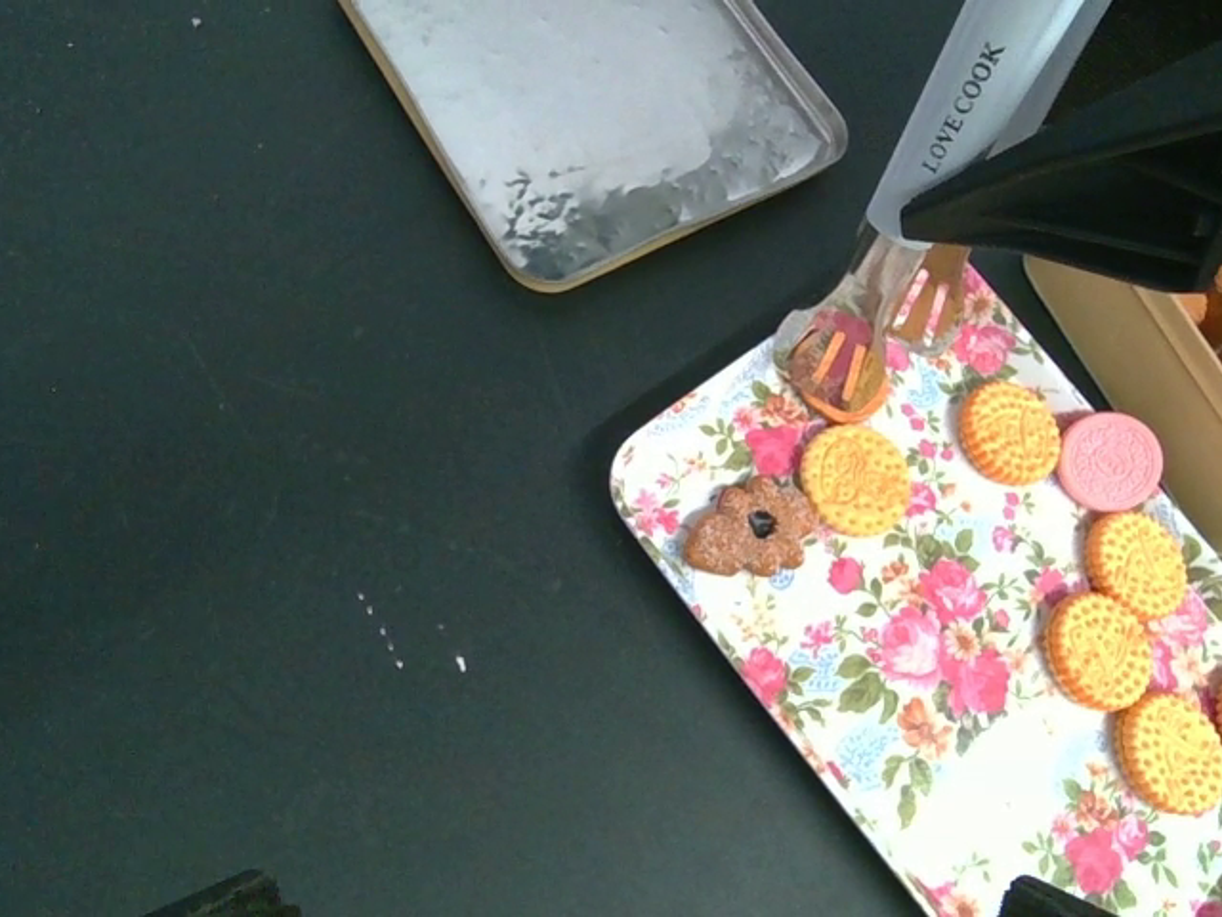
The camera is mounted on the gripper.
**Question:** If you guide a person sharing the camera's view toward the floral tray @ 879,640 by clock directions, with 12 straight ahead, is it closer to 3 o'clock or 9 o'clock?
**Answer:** 3 o'clock

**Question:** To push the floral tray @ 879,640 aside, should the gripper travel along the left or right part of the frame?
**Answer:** right

